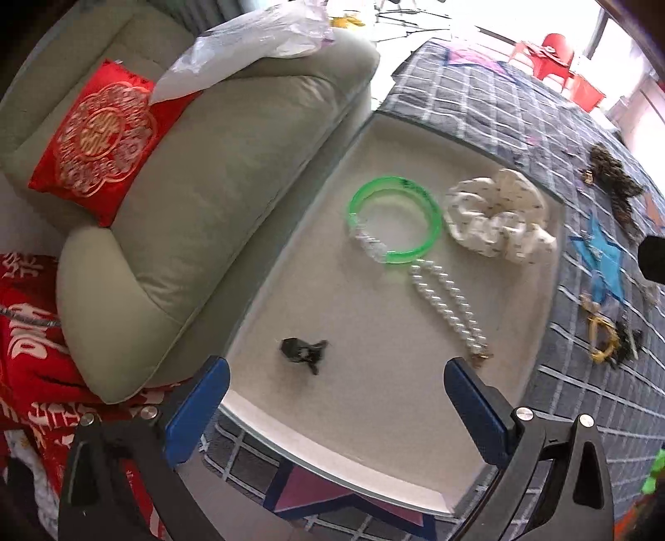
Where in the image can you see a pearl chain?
[447, 304]

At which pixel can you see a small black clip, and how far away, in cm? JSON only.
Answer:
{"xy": [301, 354], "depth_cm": 17.8}

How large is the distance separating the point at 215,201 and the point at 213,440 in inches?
13.46

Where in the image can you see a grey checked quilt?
[582,400]

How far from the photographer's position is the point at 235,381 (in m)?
0.192

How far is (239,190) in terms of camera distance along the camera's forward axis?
1.247 feet

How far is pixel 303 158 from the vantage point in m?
0.446

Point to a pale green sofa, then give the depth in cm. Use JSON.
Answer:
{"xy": [208, 208], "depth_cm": 36.5}

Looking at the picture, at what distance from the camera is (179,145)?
40.5 centimetres

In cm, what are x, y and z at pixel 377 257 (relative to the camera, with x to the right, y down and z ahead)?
(3.3, -2.0, 19.6)

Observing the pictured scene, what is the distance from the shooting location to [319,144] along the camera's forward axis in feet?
1.516

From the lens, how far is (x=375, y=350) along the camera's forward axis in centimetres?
18.6

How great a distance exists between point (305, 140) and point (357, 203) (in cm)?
30.3

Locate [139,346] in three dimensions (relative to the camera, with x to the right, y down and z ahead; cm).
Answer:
(-32.0, 10.1, 31.9)

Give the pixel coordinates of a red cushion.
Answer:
(96, 142)

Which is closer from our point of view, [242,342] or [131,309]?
[242,342]

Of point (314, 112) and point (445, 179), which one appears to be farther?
point (314, 112)

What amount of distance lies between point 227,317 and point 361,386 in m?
0.391

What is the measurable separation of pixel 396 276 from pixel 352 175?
98 mm

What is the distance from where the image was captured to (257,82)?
0.414 metres

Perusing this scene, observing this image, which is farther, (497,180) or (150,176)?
(150,176)

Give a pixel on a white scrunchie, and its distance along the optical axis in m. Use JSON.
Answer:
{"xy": [499, 217], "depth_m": 0.172}

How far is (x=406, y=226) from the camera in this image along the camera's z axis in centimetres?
20.5
